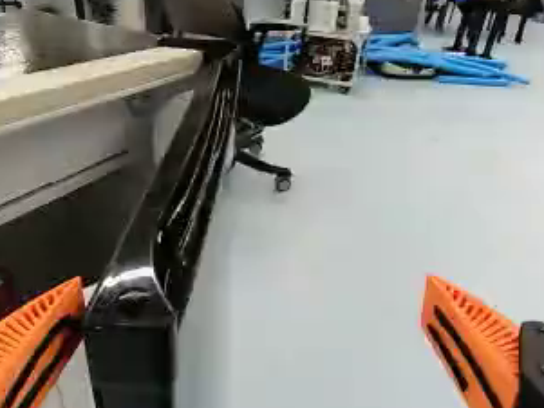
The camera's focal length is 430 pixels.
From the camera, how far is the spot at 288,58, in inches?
134.3 inches from the camera.
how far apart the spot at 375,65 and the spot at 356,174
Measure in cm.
Best guess: 203.4 centimeters.
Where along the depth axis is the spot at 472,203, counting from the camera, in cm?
The depth is 191.1 centimeters.
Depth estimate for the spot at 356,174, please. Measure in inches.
Approximately 81.2 inches.
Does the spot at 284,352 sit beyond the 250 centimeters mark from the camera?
No
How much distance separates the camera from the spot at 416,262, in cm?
That's 151.5 centimeters.
